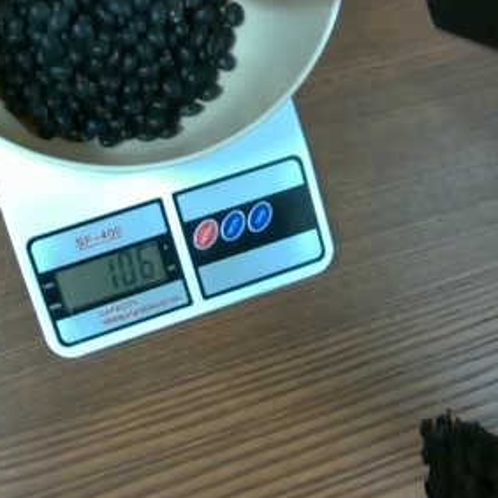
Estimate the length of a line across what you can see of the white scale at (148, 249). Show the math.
Physical size ≈ 15.0 cm
Edges: (17, 251), (308, 156)
Size in the image = √((308 − 17)² + (251 − 156)²) = 306 px
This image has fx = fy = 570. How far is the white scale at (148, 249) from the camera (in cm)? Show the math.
Depth = focal length × physical size ÷ size in the image = 570 × 15.0 ÷ 306 = 27.9 cm
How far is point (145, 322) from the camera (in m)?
0.283
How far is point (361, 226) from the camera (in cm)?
31.5
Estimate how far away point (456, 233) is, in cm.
32.2
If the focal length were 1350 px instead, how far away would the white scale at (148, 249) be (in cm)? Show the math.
Depth = focal length × physical size ÷ size in the image = 1350 × 15.0 ÷ 306 = 66.2 cm
